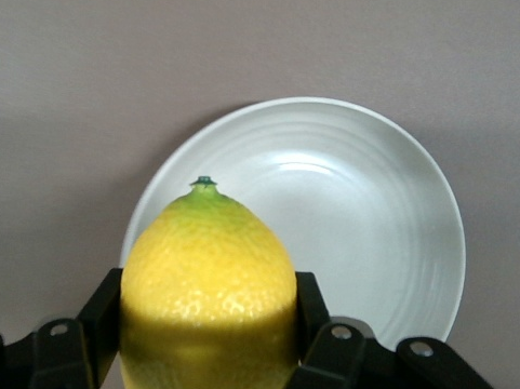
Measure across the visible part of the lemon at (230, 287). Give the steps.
True span ≈ 5.4 cm
Opposite edges: (121, 287), (296, 287)
Apparent span = 296 - 121 = 175 px
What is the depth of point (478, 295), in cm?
27.7
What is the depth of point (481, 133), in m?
0.271
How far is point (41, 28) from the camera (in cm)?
22.8
